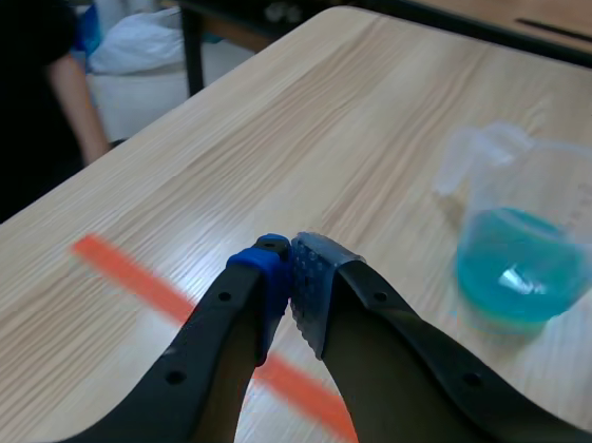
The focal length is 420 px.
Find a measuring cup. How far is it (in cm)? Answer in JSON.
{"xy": [522, 255], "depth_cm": 24.2}
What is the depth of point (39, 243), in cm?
31.7
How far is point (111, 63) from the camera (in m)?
2.022
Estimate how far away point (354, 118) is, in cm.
43.0
